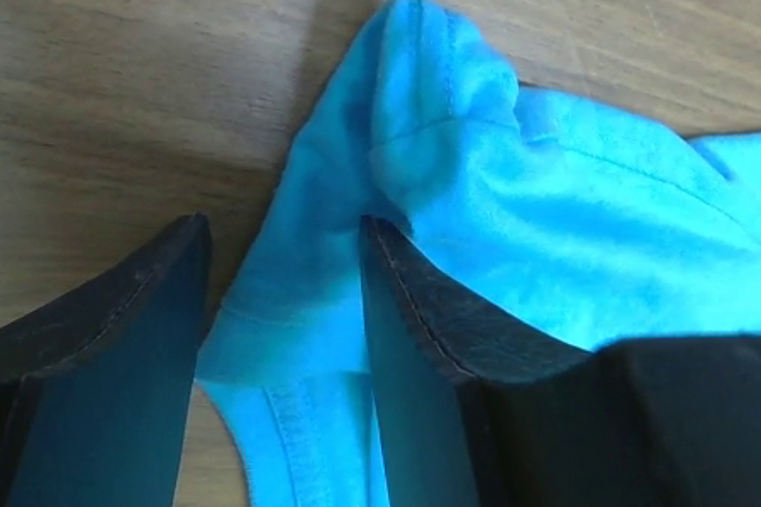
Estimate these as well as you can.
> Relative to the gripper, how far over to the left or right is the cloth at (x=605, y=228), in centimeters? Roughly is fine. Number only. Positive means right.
8
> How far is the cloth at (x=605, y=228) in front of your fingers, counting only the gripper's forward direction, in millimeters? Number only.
12
